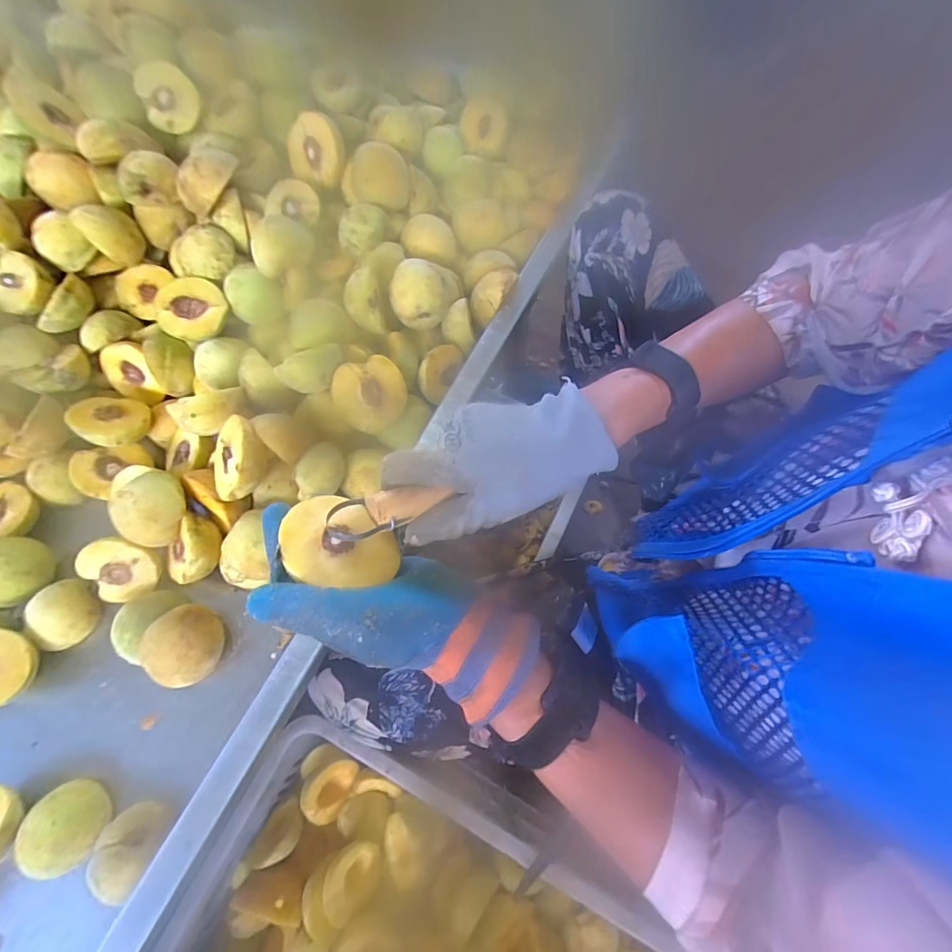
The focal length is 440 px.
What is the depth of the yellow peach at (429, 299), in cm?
46.6
